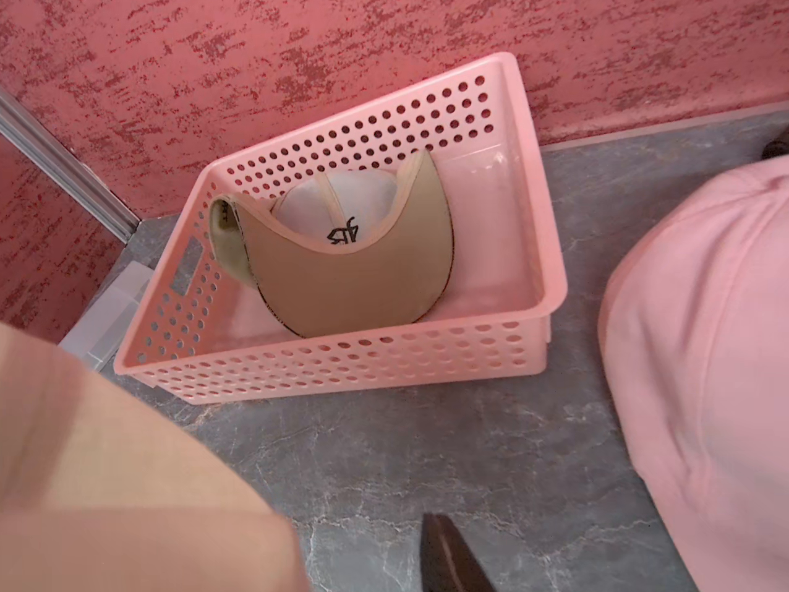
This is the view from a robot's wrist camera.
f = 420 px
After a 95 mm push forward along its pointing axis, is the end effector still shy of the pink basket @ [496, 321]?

Yes.

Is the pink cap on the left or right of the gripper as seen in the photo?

Right.

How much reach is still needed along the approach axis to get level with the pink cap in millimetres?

78 mm.

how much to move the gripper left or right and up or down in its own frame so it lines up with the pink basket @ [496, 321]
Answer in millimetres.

Right by 77 mm and down by 20 mm.

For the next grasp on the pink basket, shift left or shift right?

Right.

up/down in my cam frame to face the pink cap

Up.

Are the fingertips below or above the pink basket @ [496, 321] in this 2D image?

Below.

